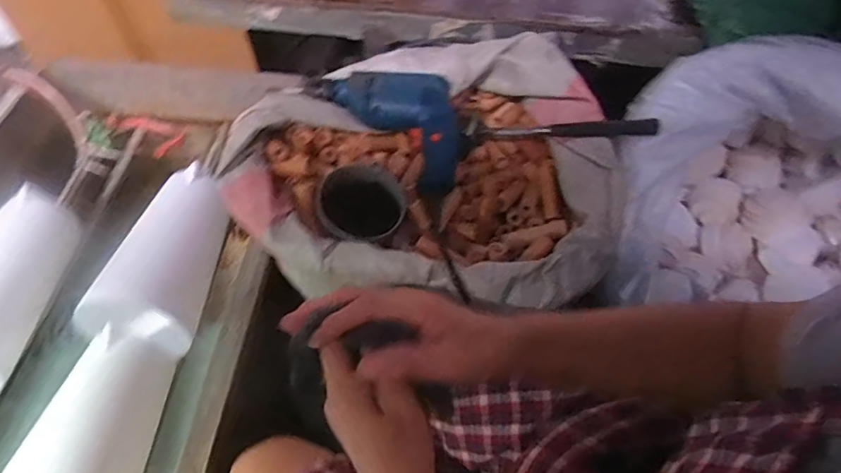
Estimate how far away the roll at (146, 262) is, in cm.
67.1
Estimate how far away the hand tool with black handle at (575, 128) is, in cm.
72.7
